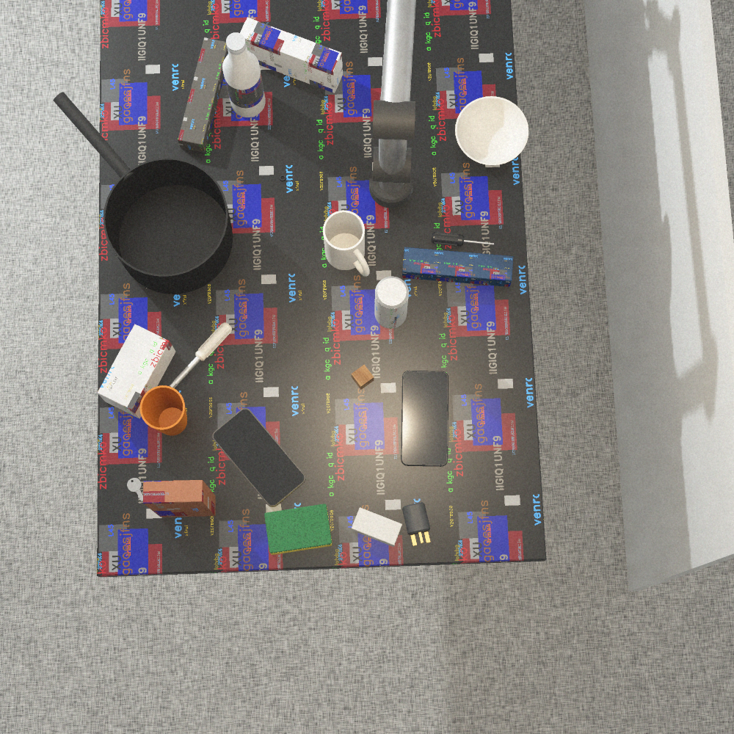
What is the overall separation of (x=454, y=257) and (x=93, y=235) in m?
1.162

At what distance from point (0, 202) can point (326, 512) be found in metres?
1.382

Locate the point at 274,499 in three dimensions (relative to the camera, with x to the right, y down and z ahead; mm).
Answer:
(-149, 213, 2269)

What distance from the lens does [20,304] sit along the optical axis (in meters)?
3.161

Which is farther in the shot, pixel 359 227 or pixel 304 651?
pixel 304 651

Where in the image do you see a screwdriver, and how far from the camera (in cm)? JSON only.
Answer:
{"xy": [451, 239], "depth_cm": 235.2}

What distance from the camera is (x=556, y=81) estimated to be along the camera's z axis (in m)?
3.276

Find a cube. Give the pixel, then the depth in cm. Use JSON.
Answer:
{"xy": [362, 376], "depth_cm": 229.4}

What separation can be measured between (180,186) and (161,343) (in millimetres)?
301

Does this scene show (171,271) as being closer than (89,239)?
Yes

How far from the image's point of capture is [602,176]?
3.153m

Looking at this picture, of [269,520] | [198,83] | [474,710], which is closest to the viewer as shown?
[269,520]

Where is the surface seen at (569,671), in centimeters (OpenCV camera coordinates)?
(42.8, 64.4, 298.2)

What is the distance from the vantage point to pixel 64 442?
3.092 metres

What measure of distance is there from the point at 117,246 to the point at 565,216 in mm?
1230

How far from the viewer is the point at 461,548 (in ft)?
7.413

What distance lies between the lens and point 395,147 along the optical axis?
2.137 m

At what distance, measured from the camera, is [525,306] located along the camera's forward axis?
2.347 metres

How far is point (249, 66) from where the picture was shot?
2265mm
